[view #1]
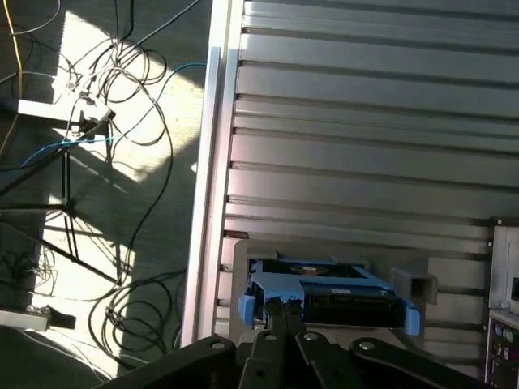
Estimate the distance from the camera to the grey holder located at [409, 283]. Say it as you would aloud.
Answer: thirty-two centimetres
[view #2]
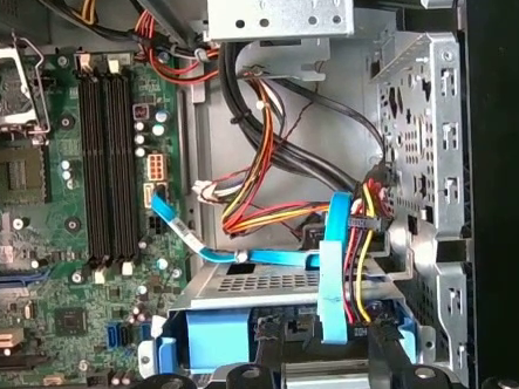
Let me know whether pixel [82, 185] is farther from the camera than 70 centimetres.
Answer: no
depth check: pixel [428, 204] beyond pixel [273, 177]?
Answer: no
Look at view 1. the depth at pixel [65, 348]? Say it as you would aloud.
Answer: one hundred twenty-one centimetres
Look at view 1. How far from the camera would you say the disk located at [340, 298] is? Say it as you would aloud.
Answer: twenty-one centimetres
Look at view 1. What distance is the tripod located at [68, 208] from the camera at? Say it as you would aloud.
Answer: one hundred twenty centimetres
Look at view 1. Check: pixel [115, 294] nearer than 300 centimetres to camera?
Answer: yes
